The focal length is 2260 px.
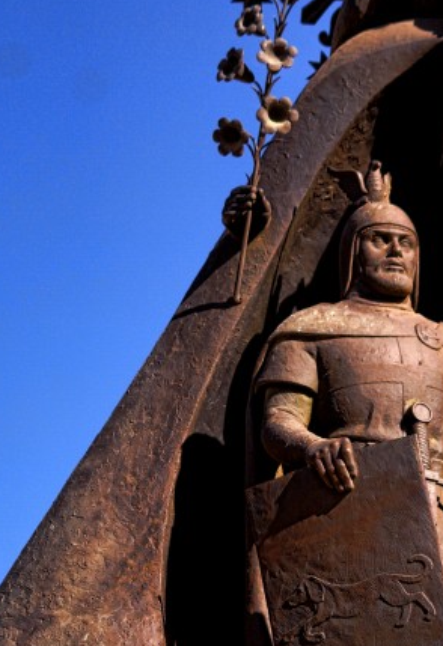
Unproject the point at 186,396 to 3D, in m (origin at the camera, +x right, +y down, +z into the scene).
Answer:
(-0.15, 0.32, 9.77)

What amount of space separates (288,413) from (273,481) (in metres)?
0.42

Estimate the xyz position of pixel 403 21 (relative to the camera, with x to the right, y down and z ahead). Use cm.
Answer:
(87, -144, 1085)

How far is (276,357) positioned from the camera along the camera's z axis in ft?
31.3

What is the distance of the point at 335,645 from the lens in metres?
8.61

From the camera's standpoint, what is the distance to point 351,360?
9.39 meters

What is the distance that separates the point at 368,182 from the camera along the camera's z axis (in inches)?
394

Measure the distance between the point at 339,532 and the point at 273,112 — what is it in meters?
2.06

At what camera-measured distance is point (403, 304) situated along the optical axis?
383 inches

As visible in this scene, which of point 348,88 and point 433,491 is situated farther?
point 348,88

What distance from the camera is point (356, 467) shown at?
882cm

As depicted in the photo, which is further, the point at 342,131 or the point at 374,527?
the point at 342,131

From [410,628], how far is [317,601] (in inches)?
15.8

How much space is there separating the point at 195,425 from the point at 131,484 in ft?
1.34

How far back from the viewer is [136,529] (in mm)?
9469

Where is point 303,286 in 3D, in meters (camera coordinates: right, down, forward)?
(0.38, -0.17, 10.38)

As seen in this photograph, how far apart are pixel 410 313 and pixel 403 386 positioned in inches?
19.1

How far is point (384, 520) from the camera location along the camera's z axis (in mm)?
8722

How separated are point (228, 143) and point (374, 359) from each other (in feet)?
4.03

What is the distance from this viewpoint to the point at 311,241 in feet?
34.2
